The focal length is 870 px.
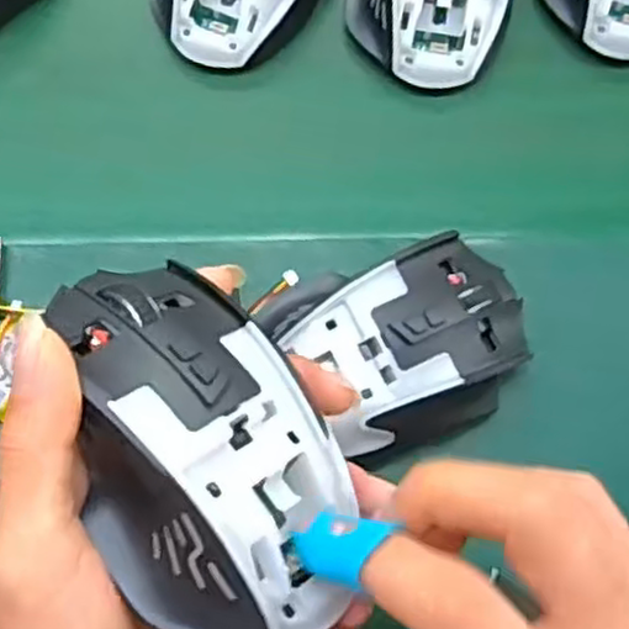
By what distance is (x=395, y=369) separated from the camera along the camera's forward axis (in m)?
0.322

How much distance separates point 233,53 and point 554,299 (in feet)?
0.597

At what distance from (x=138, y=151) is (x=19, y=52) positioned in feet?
0.267

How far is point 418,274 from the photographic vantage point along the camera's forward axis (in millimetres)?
338

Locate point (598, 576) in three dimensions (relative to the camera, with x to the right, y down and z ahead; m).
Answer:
(0.066, 0.061, 0.214)

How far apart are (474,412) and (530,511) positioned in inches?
5.46

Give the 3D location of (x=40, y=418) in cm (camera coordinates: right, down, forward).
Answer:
(-6.8, 2.5, 21.3)

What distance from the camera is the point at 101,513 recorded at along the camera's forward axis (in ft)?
0.769

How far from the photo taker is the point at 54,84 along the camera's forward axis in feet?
1.327

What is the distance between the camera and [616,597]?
21.6cm

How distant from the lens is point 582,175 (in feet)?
1.363

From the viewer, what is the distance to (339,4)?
41.8 cm

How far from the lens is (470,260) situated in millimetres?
357

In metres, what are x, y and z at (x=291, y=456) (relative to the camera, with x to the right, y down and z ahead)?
(-0.006, 0.038, 0.237)

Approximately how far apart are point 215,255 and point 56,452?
17.2 cm

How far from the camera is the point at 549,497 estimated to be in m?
0.214

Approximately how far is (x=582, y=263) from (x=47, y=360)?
0.855ft
